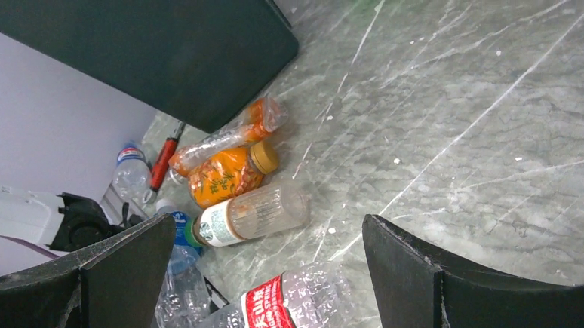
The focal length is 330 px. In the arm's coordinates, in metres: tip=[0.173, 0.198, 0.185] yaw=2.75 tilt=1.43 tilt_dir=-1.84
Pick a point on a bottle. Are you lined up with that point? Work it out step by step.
Bottle: at (229, 175)
Going straight down, the gripper lands at: (414, 283)
Gap right in the picture ≈ -0.185 m
Gap up in the picture ≈ 0.149 m
Picture right, in the arm's axes = (cos(yaw), sin(yaw)) = (cos(2.75), sin(2.75)) = (-0.924, 0.382)
Picture up, in the arm's axes = (-sin(yaw), cos(yaw)) = (-0.382, -0.924)
Move = gap right · picture right + gap up · picture up = -0.185 · (-0.924, 0.382) + 0.149 · (-0.382, -0.924) = (0.114, -0.208) m
Target = tip + move = (0.173, 0.198) + (0.114, -0.208) = (0.287, -0.010) m
Distance to move = √(0.114² + (-0.208)²) = 0.237 m
Lined up (within 0.02 m)? 0.237 ≥ 0.02, so no
